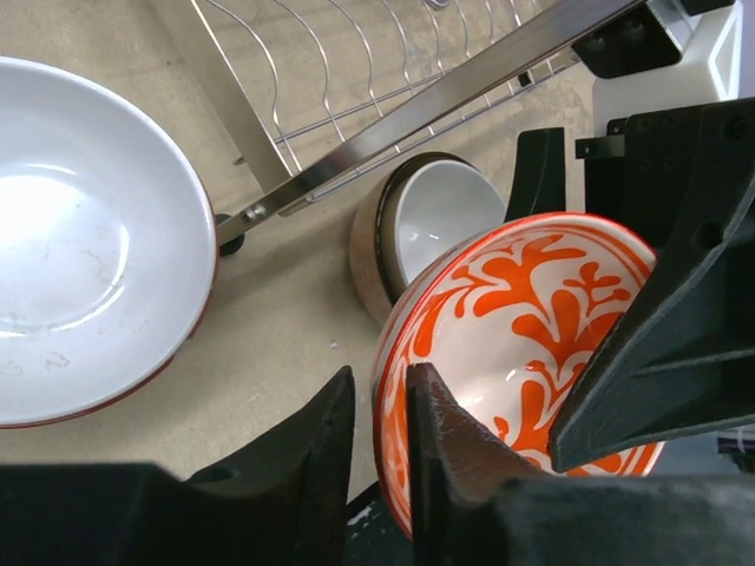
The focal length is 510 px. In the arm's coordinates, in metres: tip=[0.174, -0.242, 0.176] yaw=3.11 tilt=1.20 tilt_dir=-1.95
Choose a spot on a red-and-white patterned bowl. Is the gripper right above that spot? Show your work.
Red-and-white patterned bowl: pixel (506, 313)
Spot straight below the gripper: (195, 390)
Error right in the image ≈ 0.045 m
Error up in the image ≈ 0.023 m
Image right, in the arm's axes = (cos(yaw), sin(yaw)) = (cos(3.11), sin(3.11)) = (-1.000, 0.032)
Image up, in the arm's axes = (-sin(yaw), cos(yaw)) = (-0.032, -1.000)
Move = error right × image right + error up × image up = 0.045 × (-1.000, 0.032) + 0.023 × (-0.032, -1.000) = (-0.046, -0.022) m
Target = tip + move = (0.174, -0.242) + (-0.046, -0.022) = (0.128, -0.264) m
Distance to move = √((-0.046)² + (-0.022)²) = 0.051 m
Lined up (within 0.02 m)? 0.051 ≥ 0.02, so no
